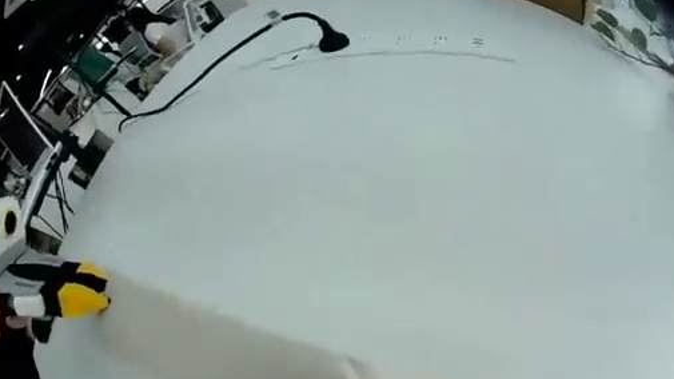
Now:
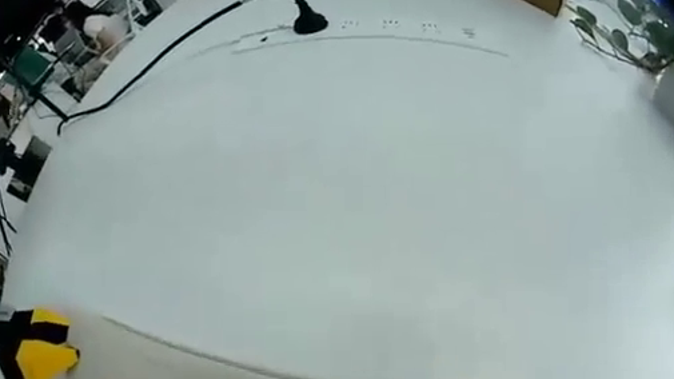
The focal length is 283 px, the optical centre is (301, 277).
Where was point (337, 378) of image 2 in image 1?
[304, 346]
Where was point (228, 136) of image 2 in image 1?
[255, 143]
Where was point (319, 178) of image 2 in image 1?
[319, 179]
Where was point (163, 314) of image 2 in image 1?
[184, 283]
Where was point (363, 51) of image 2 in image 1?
[379, 66]
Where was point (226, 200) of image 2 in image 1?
[245, 195]
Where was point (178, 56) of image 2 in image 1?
[226, 69]
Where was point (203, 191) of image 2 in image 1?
[229, 187]
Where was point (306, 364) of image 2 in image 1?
[282, 332]
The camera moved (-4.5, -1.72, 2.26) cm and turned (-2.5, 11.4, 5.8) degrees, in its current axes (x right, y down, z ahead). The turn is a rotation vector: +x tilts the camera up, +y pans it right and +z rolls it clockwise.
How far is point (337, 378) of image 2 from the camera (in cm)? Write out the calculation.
In image 1: (304, 346)
Lens distortion: small
Corrected for the turn = (304, 346) rotated by (2.5, -11.4, -5.8) degrees = (254, 336)
Disparity in x = 254 − 337 = -83 px
Pixels from centre = 254 − 301 = -47 px
Depth = (focal length × move right − pixels from centre × move ahead) ÷ disparity = (283 × (-4.5) − (-47) × 2.26) ÷ (-83) = (-1273.5 − (-106.22)) ÷ (-83) = -1167.28 ÷ (-83) = 14.1 cm
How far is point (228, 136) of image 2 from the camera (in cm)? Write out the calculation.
In image 1: (255, 143)
Lens distortion: too large to triangulate
Depth ≈ 20.1 cm
